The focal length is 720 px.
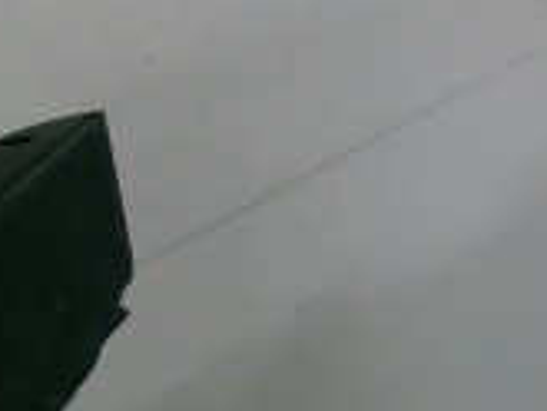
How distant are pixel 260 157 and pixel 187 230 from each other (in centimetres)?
2.2

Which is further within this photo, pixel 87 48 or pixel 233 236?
pixel 87 48

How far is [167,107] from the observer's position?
0.536 ft

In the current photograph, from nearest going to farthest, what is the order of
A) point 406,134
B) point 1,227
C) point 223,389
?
1. point 1,227
2. point 223,389
3. point 406,134

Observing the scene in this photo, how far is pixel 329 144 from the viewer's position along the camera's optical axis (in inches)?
6.24

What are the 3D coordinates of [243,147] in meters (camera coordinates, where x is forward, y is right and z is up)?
(0.159, -0.006, 0.012)

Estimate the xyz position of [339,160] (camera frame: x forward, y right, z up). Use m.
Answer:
(0.156, 0.015, 0.010)

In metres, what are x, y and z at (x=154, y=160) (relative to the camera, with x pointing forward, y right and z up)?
(0.158, -0.023, 0.009)

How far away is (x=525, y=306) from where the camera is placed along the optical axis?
140 mm

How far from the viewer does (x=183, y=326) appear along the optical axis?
14.1 cm

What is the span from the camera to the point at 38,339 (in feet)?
0.249

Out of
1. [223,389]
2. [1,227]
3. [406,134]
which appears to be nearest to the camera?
[1,227]

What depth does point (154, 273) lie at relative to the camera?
146 mm

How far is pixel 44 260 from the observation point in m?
0.076

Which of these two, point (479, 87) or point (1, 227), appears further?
point (479, 87)

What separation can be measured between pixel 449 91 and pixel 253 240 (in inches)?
2.28

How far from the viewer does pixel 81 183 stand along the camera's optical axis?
8.1 centimetres

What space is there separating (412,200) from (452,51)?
0.043 metres

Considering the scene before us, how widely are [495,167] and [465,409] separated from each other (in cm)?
5.4

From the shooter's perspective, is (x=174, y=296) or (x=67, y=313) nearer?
(x=67, y=313)

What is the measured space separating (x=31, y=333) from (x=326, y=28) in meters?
0.117

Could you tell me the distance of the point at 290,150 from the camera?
158 millimetres

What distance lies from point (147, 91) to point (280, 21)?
35 mm
